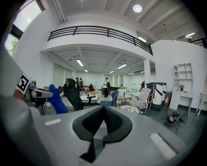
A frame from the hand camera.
Find the depth of point <79, 56>.
A: 43 centimetres B: 275 centimetres C: 80 centimetres D: 148 centimetres
B

is point <142, 49> further away than 100 centimetres from cam
A: Yes B: No
A

So how much further back is point <127, 71> than point <78, 43>, then?
A: 210 centimetres B: 417 centimetres
B

Can you tell how far point <137, 66> is from the camera?
A: 689 centimetres B: 390 centimetres C: 2149 centimetres D: 1217 centimetres
B

Does point <94, 83> appear closer to the camera than point <107, 97> in this picture?
A: Yes B: No
B

